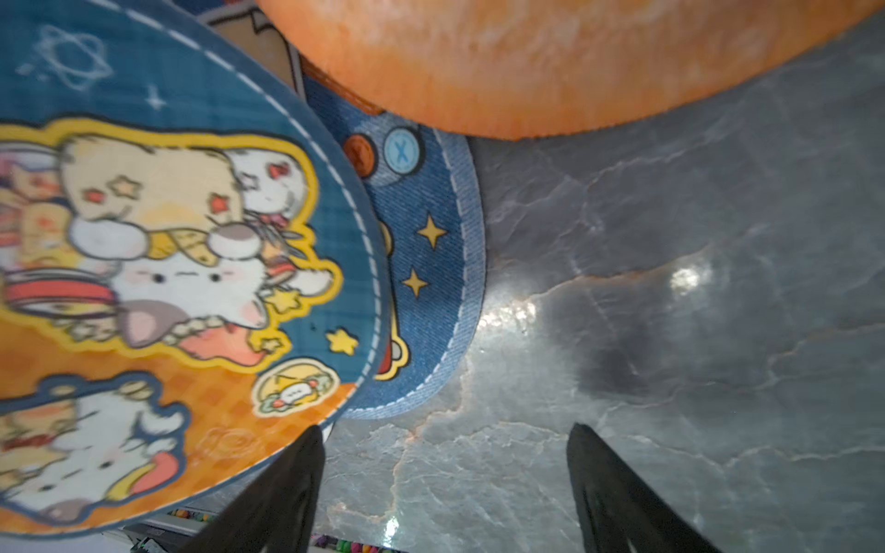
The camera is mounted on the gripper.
Operator: how far is the denim-blue coaster at (432, 269) away from the gripper tips
Robot: Approximately 2.1 inches.
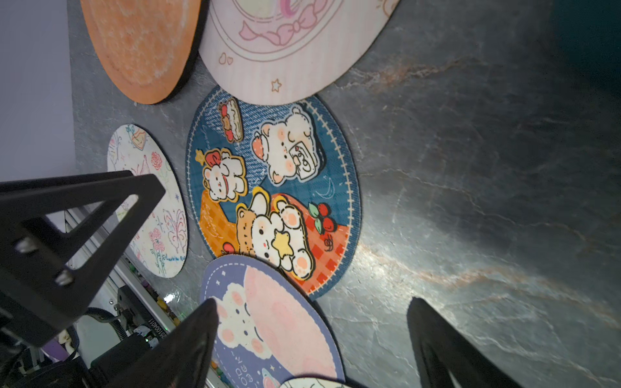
Operator: how far is the lilac rabbit coaster at (268, 319) away from the gripper tips
Robot: Approximately 5.1 inches.
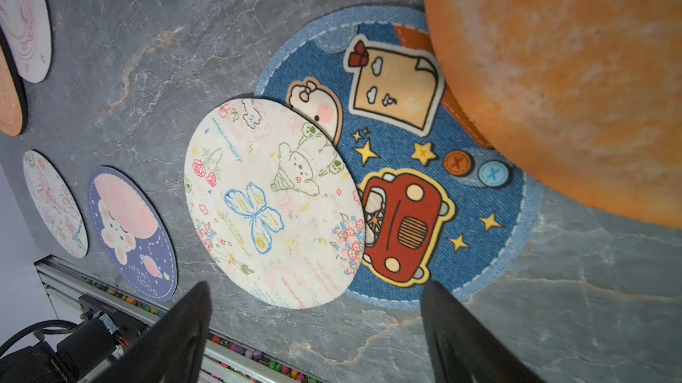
Operator: how far is the butterfly coaster at (275, 202) away from the gripper tips
Robot: Approximately 4.3 inches.
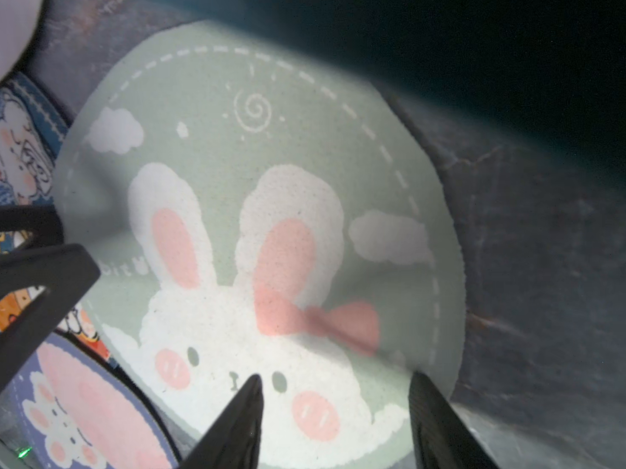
Operator: how far is the green rabbit coaster at (256, 181) away from the gripper tips
Robot: Approximately 2.9 inches.
